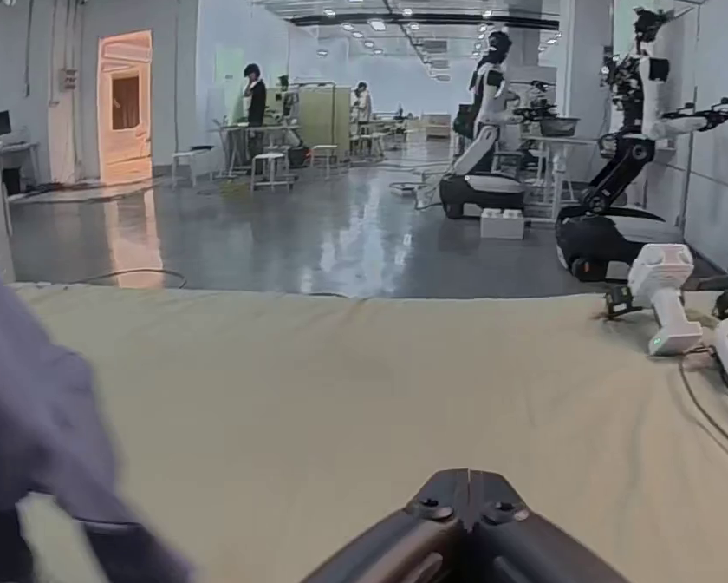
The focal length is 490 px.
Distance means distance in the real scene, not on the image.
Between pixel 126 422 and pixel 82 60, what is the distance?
8068 millimetres

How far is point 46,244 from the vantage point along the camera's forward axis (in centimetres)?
381.3

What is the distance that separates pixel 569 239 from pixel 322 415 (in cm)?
220.0

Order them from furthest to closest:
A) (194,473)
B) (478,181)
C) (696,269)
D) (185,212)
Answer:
1. (185,212)
2. (478,181)
3. (696,269)
4. (194,473)

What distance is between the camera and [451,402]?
0.643m

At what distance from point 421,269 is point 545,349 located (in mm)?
2100

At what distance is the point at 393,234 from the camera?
3665 millimetres

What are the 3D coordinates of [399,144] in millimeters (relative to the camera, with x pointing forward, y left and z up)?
(6568, -454, 2015)

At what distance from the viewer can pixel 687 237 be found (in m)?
2.850

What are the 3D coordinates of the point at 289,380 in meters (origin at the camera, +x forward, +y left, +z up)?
(0.717, 0.112, -0.129)

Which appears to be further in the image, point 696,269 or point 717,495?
point 696,269

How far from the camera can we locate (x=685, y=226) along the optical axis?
2.913 meters

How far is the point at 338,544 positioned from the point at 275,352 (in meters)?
0.418

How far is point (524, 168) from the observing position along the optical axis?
442.2 cm

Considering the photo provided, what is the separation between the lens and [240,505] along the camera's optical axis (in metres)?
0.474

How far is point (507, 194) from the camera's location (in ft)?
12.126

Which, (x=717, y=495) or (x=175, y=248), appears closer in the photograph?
(x=717, y=495)

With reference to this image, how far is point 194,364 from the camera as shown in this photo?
2.518ft

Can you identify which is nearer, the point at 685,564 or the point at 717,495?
the point at 685,564

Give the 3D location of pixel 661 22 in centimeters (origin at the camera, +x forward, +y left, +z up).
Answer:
(204.5, -155.1, 147.4)

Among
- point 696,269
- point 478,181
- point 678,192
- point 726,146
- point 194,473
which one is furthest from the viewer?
point 478,181

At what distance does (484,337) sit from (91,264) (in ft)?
10.686

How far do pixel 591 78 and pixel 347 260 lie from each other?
401.3 cm
